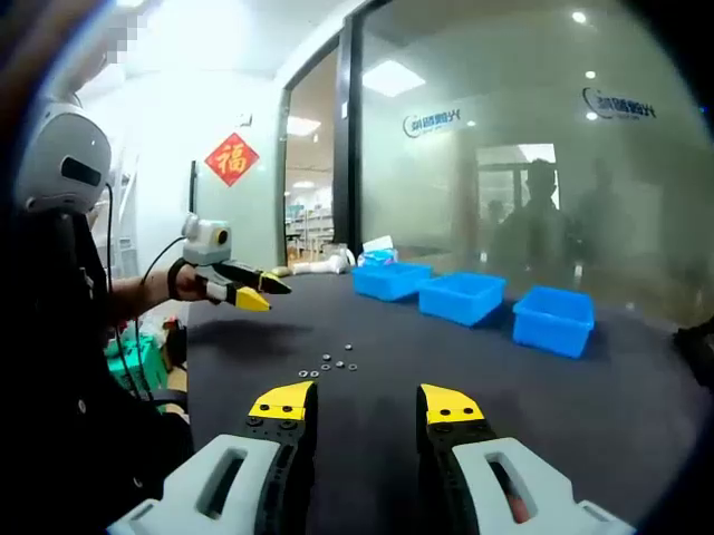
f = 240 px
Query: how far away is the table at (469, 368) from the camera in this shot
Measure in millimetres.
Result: 230 millimeters
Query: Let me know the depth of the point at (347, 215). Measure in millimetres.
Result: 1007 millimeters
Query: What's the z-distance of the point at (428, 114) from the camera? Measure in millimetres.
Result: 661 millimeters
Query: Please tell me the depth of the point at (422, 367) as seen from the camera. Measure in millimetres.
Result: 242 millimeters
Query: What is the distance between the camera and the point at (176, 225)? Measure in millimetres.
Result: 1271 millimeters
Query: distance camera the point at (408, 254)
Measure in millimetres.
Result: 853 millimeters
